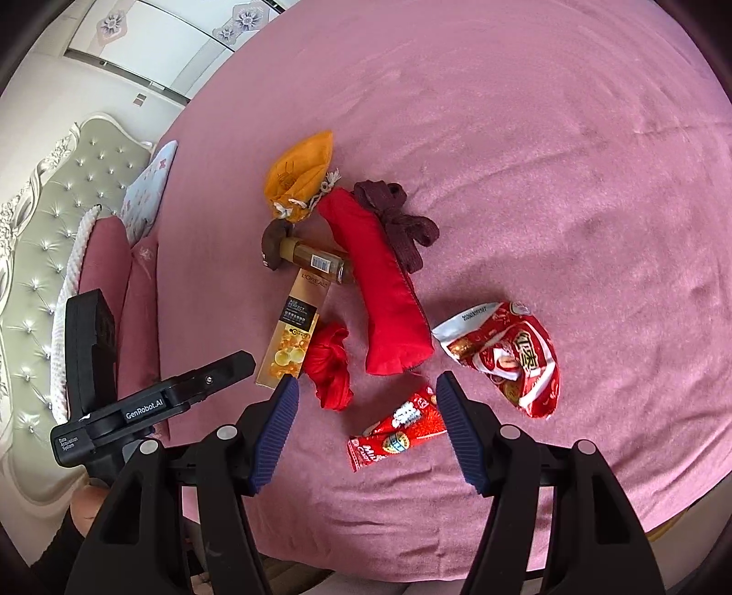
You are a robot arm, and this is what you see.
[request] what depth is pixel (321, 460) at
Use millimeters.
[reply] 278
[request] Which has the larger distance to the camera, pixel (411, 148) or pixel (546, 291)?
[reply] pixel (411, 148)
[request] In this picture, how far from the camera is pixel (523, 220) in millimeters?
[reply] 204
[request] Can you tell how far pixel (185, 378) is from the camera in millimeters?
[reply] 131
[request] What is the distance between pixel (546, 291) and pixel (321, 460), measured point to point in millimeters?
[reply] 280
